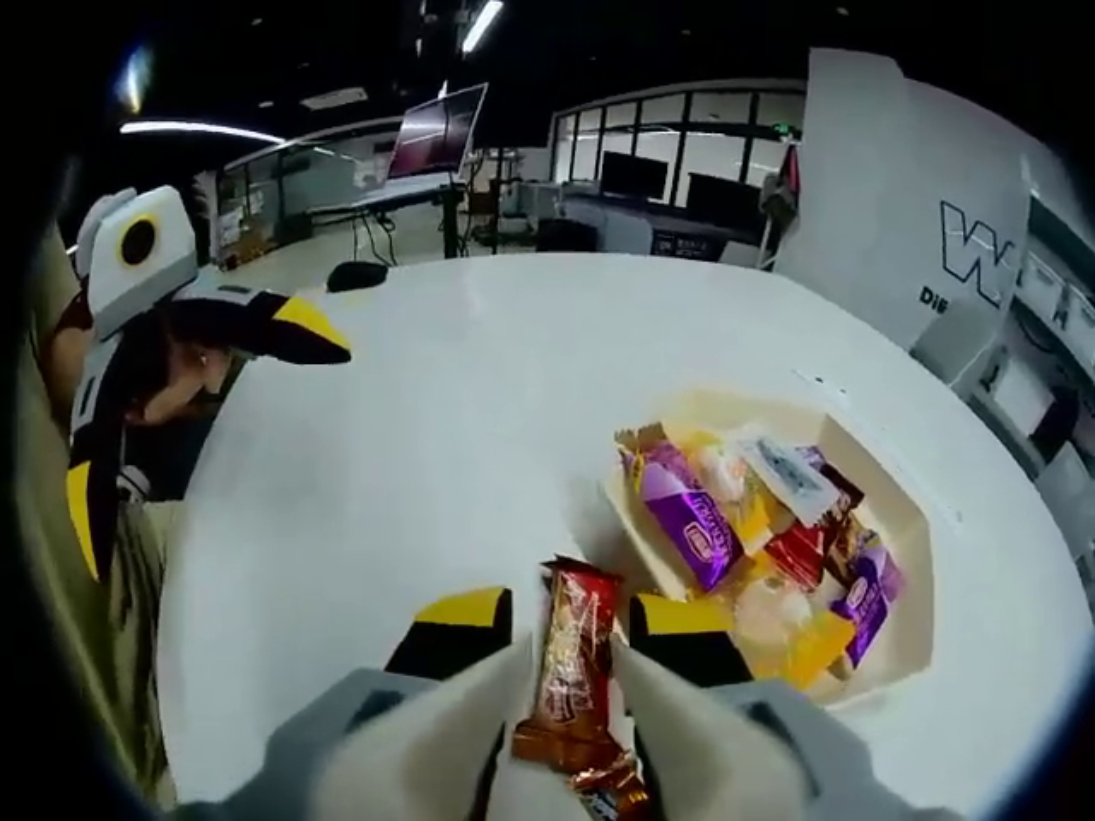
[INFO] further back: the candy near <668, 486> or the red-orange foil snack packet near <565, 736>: candy
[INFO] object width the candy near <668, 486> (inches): 1.0
